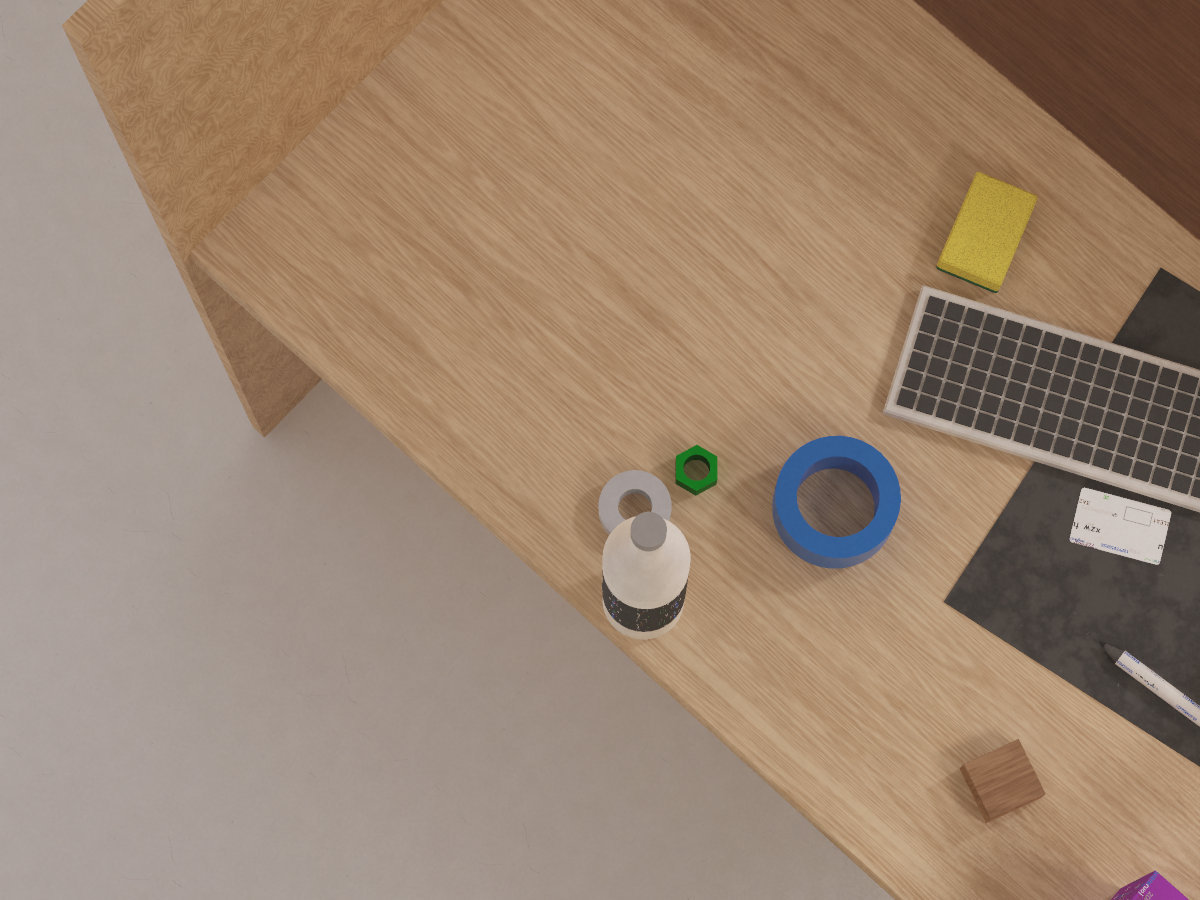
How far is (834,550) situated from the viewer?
2.59 metres

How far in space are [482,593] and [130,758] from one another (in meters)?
0.45

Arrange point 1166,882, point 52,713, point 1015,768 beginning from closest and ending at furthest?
1. point 1166,882
2. point 1015,768
3. point 52,713

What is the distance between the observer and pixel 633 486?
103.83 inches

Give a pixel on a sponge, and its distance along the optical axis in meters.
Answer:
[986, 232], 2.686 meters

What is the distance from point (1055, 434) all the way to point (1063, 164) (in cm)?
27.3

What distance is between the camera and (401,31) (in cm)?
274.3

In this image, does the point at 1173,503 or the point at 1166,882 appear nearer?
the point at 1166,882

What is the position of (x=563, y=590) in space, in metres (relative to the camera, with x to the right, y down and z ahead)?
(-0.034, 0.130, 2.633)

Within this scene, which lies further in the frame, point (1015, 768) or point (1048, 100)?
point (1048, 100)

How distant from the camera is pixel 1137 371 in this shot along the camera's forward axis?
2.67 meters

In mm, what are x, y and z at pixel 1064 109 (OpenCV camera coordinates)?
(552, -405, 3380)

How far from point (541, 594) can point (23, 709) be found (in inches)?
24.24

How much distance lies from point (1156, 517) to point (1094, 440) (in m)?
0.09

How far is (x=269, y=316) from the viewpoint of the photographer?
106.18 inches

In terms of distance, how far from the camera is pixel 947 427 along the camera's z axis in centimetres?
265.4

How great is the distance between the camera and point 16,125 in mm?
3472

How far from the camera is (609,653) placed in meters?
3.31
